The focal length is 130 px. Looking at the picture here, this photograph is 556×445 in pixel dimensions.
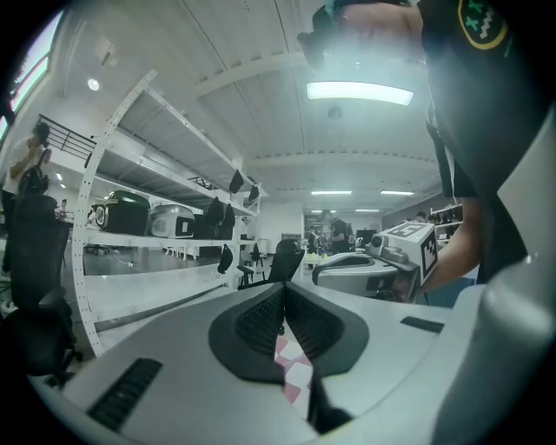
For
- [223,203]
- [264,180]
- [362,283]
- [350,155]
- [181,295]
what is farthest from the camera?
[264,180]

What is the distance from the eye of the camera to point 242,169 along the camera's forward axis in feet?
8.362

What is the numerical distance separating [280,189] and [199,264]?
367.7cm

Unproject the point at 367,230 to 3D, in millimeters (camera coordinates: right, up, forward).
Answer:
(4491, -469, 5918)

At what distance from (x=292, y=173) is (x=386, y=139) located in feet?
7.959

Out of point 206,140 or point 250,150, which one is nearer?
point 206,140

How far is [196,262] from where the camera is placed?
11.355 feet

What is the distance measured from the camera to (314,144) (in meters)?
2.375

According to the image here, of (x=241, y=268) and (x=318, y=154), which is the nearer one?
(x=241, y=268)

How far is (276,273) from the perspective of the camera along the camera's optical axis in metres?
1.258

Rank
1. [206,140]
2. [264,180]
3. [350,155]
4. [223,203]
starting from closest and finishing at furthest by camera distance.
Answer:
[206,140]
[223,203]
[350,155]
[264,180]

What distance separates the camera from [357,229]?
581.5cm

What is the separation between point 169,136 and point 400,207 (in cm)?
768.0

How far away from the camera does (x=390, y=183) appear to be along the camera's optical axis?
3.451 m

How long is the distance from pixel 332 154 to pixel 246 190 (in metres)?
2.016

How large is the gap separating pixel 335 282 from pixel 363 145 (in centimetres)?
306.7

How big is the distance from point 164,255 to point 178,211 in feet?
14.152

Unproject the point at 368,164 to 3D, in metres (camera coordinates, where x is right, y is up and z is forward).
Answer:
(2.184, 1.393, 2.698)

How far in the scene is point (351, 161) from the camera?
2527mm

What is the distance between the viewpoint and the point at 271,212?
5596 mm

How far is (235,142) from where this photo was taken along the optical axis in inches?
90.95

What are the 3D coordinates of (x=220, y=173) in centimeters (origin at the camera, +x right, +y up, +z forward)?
(-77.2, 63.0, 157.0)
